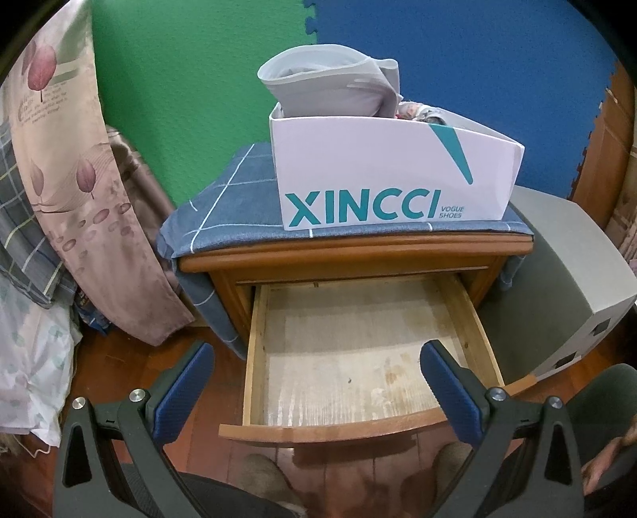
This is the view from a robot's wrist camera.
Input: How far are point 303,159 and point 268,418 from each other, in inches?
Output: Around 13.4 inches.
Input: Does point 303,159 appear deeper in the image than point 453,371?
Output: yes
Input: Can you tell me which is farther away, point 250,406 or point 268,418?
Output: It's point 268,418.
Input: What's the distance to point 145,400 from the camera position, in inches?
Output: About 2.5 inches from the camera.
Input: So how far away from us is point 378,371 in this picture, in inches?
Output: Roughly 14.3 inches from the viewpoint.
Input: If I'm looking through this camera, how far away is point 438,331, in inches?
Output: 16.0 inches, roughly.
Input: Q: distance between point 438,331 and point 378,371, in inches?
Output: They're about 5.6 inches apart.
